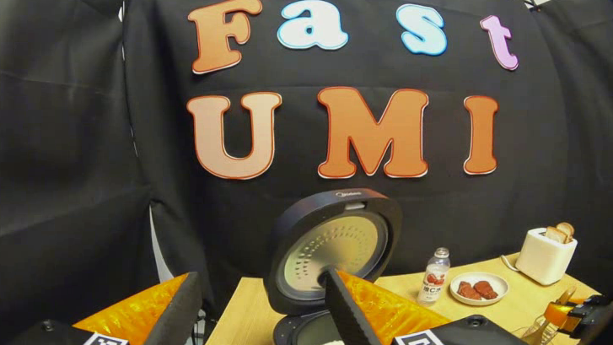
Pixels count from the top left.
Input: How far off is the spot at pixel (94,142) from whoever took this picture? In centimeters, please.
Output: 64.5 cm
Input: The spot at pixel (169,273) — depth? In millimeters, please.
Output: 972 mm
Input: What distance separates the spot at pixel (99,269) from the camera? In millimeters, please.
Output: 575 mm
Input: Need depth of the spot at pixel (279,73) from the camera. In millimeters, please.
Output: 818 mm
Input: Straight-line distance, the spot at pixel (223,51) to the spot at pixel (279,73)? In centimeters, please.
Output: 22.8 cm
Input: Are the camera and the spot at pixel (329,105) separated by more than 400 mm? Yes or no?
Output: Yes
